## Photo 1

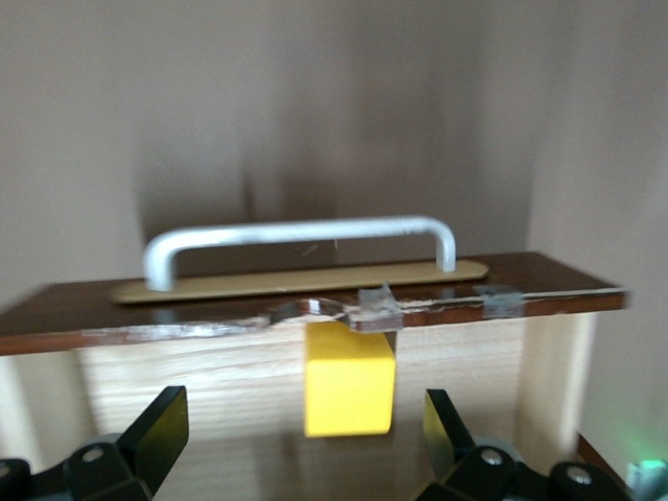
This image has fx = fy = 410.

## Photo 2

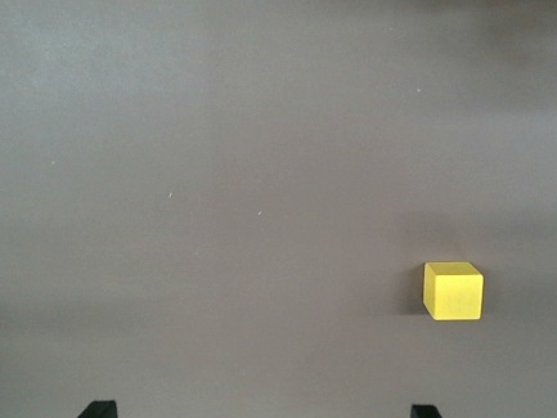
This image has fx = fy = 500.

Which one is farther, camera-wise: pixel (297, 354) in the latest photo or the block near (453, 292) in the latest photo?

pixel (297, 354) in the latest photo

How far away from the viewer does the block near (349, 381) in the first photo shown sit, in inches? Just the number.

8.1

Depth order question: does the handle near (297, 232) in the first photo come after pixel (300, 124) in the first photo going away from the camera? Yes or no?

no

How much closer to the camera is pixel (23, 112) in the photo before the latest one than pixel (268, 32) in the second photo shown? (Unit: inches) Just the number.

7.9

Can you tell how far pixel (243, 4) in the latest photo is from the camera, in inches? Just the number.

20.1

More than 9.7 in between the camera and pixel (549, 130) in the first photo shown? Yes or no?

yes

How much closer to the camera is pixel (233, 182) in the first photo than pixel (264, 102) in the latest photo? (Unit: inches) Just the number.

7.1

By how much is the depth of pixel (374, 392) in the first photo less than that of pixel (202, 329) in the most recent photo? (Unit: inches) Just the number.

14.5

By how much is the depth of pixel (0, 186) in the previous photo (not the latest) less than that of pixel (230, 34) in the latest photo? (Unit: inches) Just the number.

7.4

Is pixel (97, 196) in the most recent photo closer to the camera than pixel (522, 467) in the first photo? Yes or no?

no

